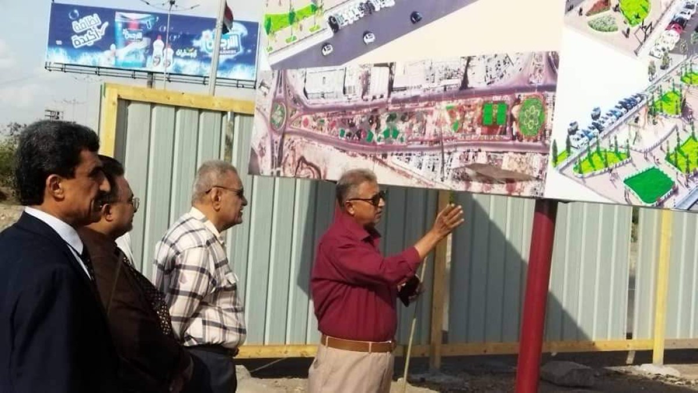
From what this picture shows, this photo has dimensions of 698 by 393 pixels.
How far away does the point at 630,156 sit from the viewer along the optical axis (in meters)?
4.15

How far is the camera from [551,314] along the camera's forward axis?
368 inches

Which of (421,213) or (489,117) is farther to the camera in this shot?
(421,213)

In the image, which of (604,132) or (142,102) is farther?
(142,102)

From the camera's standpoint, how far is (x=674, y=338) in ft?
33.3

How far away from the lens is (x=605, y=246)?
963 centimetres

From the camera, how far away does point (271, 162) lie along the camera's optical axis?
6598 mm

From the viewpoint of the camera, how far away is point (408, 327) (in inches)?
337

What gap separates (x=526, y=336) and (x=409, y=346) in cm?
95

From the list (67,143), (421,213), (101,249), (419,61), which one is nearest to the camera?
(67,143)

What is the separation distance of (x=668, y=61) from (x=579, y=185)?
2.14 feet

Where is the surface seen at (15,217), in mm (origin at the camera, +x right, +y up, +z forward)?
(-8147, -504, 23484)

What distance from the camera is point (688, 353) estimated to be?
11.3 metres

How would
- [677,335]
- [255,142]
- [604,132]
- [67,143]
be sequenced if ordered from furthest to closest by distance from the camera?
[677,335] > [255,142] > [604,132] > [67,143]

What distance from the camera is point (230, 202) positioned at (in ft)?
14.7

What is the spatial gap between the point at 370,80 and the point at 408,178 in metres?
0.73

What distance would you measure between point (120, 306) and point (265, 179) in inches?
184

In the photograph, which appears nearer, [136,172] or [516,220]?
[136,172]

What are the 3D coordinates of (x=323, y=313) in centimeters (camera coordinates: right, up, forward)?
(-13, -60, 493)

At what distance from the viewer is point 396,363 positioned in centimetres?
901

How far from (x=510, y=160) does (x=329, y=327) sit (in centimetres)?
123

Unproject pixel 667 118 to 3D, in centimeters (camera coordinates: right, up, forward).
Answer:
(136, 33, 411)

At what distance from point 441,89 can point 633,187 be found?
1.29 meters
